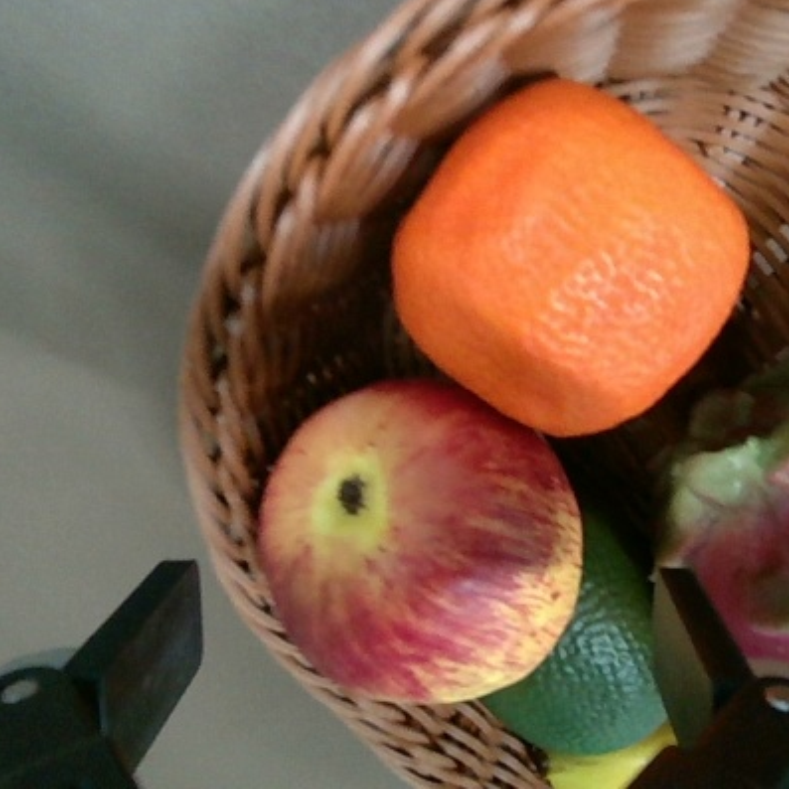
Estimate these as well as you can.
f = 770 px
From the viewpoint of someone standing in front of the camera but facing away from the lens, on which side, left or right, does the orange fruit seen at <571, 253> sit relative to the apple?
right

If this image were a map with north pointing up, which of the orange fruit seen at <571, 253> or the apple would lie further north?
the orange fruit

To remove the orange fruit seen at <571, 253> from the shot by discarding one half, right or left, which half goes?
right

